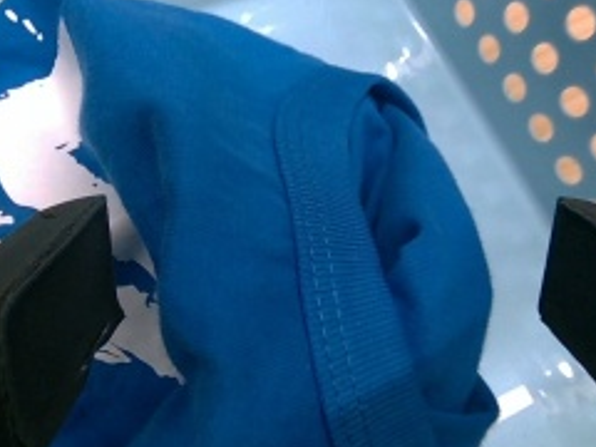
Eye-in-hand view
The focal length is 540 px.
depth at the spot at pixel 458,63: 19cm
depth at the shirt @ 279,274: 9cm
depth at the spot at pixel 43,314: 7cm
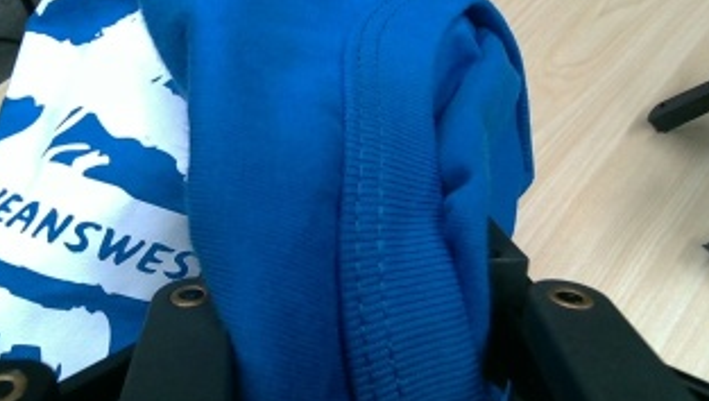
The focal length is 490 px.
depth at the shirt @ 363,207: 7cm
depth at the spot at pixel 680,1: 42cm
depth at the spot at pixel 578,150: 35cm
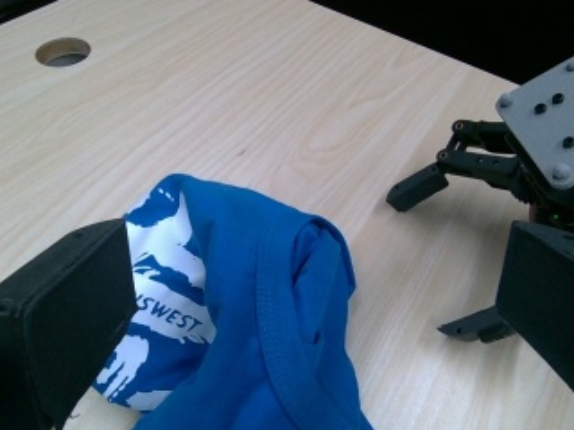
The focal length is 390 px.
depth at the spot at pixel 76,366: 7cm
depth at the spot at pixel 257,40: 41cm
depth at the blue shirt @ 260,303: 16cm
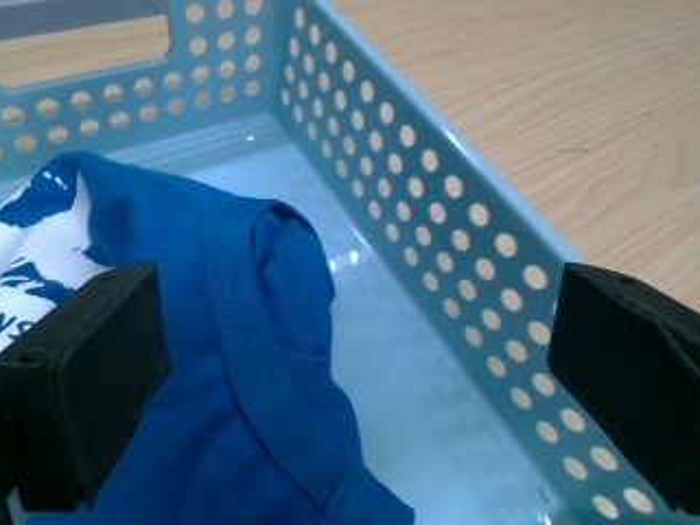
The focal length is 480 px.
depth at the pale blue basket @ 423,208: 21cm
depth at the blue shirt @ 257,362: 13cm
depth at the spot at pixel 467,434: 20cm
